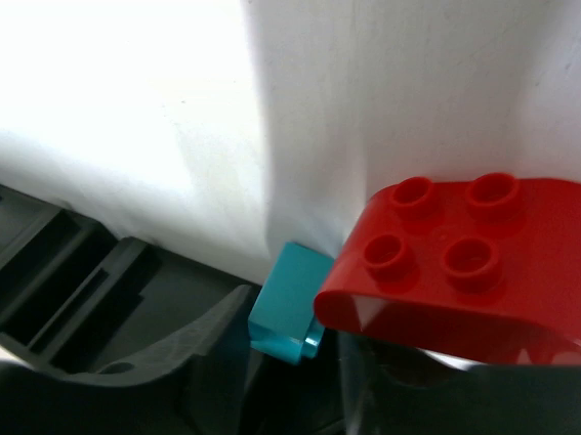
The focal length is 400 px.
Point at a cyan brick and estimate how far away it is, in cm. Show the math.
Position in the image: (286, 307)
Edge pixels: (274, 356), (316, 250)
Size in the image = sqrt((316 - 274)^2 + (356 - 250)^2) = 114 px
True size: about 3.9 cm
Depth = focal length * true size / size in the image = 400 * 3.9 / 114 = 13.7 cm
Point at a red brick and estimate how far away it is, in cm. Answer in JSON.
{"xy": [465, 276], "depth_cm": 6.4}
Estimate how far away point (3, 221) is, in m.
0.247
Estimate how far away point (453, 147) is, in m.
0.080
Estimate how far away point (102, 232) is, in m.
0.236
